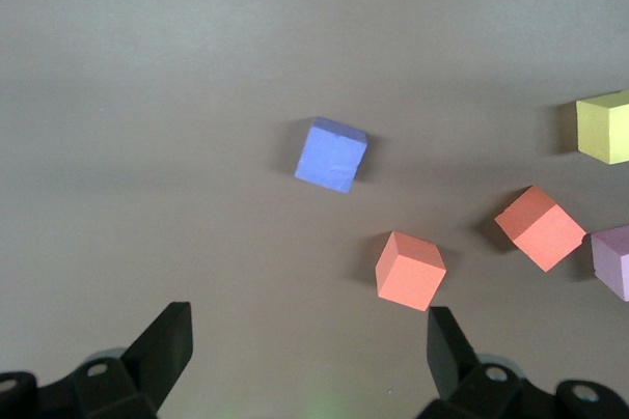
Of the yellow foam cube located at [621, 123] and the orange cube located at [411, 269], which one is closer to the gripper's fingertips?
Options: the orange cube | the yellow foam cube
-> the orange cube
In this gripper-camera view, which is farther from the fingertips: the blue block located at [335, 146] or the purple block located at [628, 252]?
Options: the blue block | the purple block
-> the purple block
